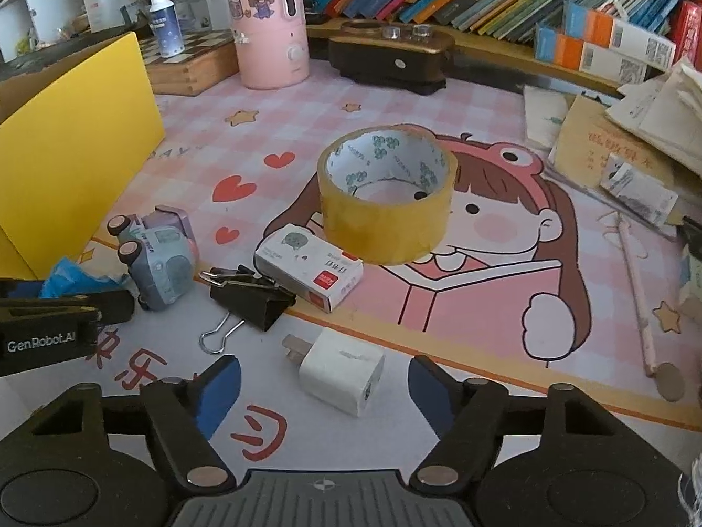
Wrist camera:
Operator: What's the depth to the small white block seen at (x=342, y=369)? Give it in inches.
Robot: 6.1 in
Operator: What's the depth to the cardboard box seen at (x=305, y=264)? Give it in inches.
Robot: 8.2 in
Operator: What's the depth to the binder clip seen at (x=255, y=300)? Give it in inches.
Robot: 7.7 in
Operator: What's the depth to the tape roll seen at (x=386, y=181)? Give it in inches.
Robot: 10.9 in
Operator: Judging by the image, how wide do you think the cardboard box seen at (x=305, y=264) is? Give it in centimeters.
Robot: 3.4 cm
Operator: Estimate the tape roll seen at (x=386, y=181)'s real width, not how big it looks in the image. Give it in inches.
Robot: 2.9 in
